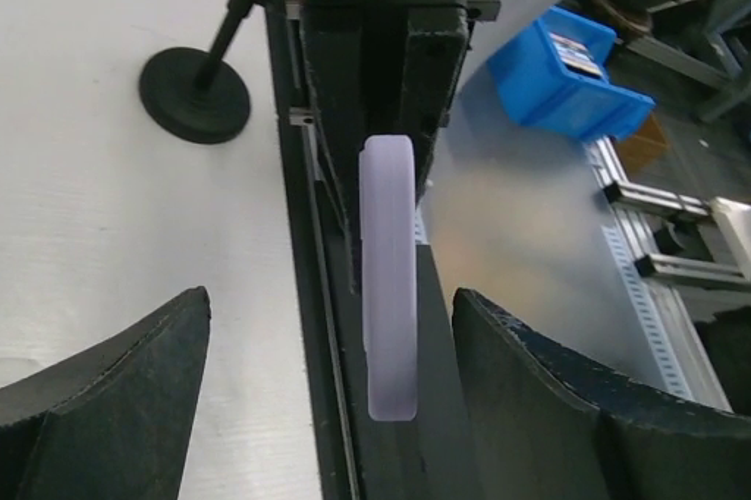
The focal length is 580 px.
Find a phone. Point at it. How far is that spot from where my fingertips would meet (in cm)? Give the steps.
Where the fingertips would meet: pixel (329, 301), depth ≈ 14.9 cm
Phone: pixel (390, 276), depth ≈ 14.1 cm
Ahead = object depth − fingertip depth = 14.1 − 14.9 = -0.8 cm
Right of the fingertips ≈ 1.5 cm
Down from the fingertips ≈ -0.7 cm
Straight-line distance = √(ahead² + right² + down²) = √((-0.8)² + 1.5² + (-0.7)²) = 1.8 cm
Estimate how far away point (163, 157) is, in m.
0.523
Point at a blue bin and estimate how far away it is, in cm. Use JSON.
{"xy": [578, 90], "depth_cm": 80.1}
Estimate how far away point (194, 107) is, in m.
0.550
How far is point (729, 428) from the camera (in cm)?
6.0
